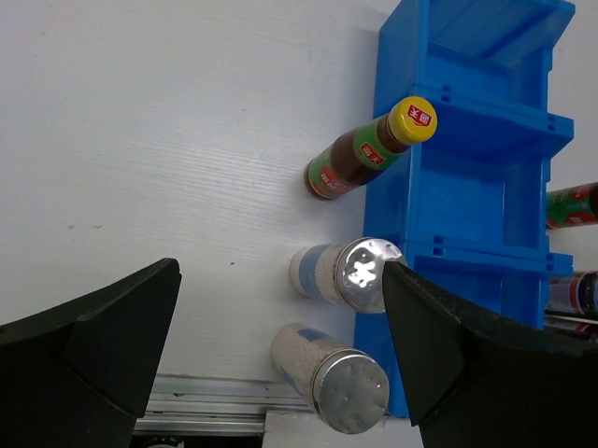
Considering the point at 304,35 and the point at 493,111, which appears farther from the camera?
the point at 304,35

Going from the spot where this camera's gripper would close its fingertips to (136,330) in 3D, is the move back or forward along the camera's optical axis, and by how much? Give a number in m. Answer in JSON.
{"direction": "back", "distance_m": 0.037}

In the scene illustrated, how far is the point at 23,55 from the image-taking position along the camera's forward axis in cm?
36.1

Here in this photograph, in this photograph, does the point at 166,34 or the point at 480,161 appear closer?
the point at 166,34

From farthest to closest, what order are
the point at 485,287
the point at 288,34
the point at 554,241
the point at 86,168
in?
the point at 554,241
the point at 485,287
the point at 288,34
the point at 86,168

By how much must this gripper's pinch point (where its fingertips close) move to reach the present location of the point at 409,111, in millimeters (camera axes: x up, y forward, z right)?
(97, 103, 87)

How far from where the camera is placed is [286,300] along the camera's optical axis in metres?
0.407

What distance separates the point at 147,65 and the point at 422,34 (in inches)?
11.31

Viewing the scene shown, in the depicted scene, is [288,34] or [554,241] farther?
[554,241]

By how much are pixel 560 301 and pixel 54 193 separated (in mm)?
594

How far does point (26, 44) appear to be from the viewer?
36.3cm

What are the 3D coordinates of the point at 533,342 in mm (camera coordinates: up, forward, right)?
(-21, 66, 44)

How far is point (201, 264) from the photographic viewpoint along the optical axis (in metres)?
0.387

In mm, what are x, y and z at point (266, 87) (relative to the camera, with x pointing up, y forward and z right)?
(163, 425, -29)

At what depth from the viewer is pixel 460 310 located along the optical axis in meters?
0.091

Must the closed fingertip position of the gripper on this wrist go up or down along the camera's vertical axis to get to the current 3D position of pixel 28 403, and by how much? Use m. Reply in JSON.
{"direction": "down", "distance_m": 0.016}

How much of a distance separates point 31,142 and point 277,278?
0.282m

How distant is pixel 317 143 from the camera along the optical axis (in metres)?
0.435

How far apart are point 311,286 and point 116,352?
0.255 metres

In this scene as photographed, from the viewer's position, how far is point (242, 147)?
1.348ft

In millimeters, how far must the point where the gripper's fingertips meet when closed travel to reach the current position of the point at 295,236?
268

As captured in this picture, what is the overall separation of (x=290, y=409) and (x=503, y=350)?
38.2cm

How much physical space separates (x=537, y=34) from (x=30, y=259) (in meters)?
0.630

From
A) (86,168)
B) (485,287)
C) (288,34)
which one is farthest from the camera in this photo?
(485,287)

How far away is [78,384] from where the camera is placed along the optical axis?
0.274 ft

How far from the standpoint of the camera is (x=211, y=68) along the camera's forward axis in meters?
0.410

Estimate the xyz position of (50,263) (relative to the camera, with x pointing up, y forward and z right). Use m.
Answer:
(-0.035, 0.349, -0.232)
